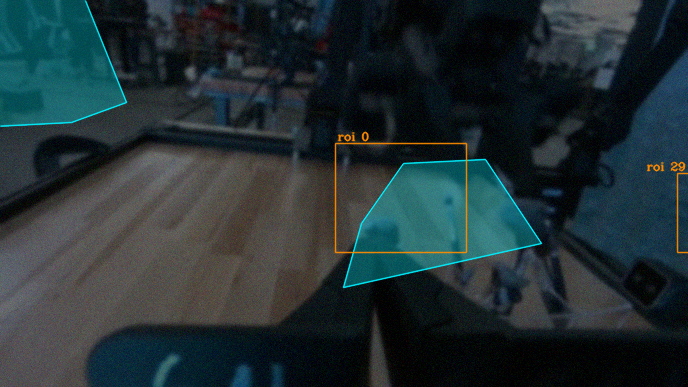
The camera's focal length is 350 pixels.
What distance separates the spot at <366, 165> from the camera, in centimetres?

Approx. 74.8 cm.

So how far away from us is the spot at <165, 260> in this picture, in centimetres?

Approx. 37.4 cm.

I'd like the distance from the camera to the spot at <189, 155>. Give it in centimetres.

Approx. 67.4 cm.

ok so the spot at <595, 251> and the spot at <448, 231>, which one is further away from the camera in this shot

The spot at <595, 251>.

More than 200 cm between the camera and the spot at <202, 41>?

Yes.

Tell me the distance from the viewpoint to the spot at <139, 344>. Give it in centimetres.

Approx. 3.4 cm.

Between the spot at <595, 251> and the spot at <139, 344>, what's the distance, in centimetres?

Approx. 297.2 cm.

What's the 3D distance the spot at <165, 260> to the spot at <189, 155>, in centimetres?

Approx. 35.3 cm.

